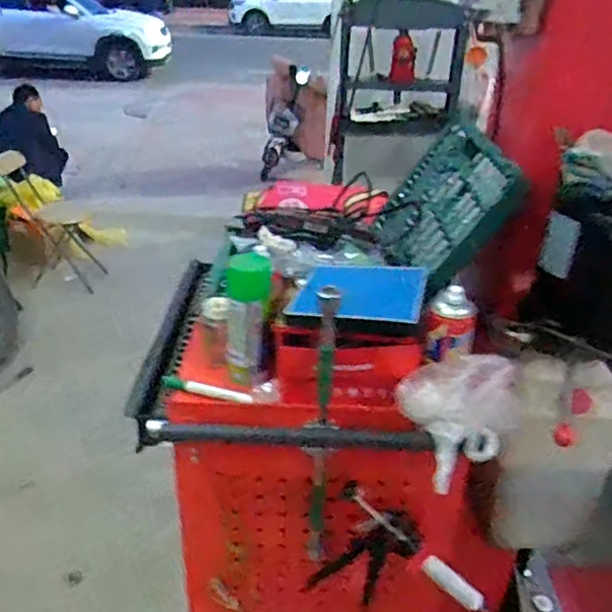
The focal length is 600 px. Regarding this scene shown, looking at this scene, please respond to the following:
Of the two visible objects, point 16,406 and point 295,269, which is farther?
point 16,406

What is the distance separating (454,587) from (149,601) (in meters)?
1.068

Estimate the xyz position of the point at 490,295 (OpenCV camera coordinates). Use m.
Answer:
(0.328, -0.019, 1.062)

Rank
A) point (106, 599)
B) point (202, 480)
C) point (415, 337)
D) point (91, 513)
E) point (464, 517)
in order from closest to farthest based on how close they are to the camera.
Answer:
1. point (415, 337)
2. point (202, 480)
3. point (464, 517)
4. point (106, 599)
5. point (91, 513)

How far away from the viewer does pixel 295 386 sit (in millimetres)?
857

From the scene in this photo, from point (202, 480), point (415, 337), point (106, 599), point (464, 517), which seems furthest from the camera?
point (106, 599)

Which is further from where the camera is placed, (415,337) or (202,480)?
(202,480)

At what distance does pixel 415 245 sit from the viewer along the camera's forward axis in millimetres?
1138

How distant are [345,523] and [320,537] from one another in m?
0.057

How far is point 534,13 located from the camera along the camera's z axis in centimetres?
93.2

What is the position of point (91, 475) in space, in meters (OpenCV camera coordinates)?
(-0.752, 0.595, 2.099)

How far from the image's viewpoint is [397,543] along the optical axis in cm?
95.1

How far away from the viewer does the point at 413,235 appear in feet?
3.823

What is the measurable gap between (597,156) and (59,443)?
1.926 meters

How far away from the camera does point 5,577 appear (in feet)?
5.585

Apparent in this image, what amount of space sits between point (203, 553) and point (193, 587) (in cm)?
9.6

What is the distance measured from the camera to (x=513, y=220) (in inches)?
37.97

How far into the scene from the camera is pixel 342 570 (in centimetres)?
102.4

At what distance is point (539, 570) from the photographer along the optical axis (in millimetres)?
1533

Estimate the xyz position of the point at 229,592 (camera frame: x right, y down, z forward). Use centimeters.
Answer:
(-13.5, 50.5, 105.6)

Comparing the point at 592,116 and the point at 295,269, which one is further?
the point at 295,269

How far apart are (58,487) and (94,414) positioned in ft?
0.886

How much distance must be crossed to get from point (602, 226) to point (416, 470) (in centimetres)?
43.7
